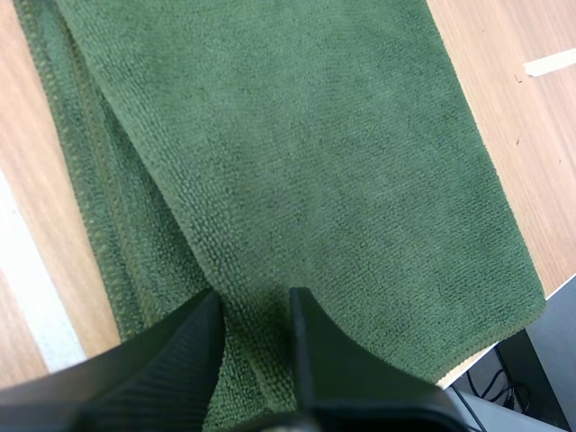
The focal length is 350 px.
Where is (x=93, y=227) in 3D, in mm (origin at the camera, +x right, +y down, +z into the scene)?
(-76, 5, 131)

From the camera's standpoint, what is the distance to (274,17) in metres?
0.170

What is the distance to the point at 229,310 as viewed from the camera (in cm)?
13.0

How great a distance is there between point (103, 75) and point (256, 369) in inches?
5.02

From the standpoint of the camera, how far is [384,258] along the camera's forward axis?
0.166 meters

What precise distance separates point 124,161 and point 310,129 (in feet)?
0.269

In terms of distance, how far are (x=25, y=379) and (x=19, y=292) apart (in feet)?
0.100

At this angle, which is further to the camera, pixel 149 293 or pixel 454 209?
pixel 454 209

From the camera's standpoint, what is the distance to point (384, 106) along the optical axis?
0.186 metres

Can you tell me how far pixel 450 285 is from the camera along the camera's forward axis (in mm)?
176

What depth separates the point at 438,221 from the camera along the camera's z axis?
181mm

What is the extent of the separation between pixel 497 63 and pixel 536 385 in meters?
1.048

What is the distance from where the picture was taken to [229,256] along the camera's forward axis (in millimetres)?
134

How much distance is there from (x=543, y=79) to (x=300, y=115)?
21.7cm

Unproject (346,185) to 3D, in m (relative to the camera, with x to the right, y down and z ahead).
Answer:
(0.025, -0.013, 0.167)

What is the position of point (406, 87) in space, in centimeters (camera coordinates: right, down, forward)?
(6.2, -7.0, 19.4)

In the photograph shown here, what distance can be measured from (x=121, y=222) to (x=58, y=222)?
0.081 feet

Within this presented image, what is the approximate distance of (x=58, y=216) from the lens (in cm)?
13.2

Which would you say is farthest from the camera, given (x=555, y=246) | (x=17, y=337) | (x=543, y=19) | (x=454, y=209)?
(x=543, y=19)

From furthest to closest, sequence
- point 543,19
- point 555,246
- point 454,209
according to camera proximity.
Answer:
point 543,19 → point 555,246 → point 454,209

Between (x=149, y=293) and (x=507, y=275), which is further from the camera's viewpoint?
(x=507, y=275)

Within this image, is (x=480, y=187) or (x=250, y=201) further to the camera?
(x=480, y=187)

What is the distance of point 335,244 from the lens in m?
0.157
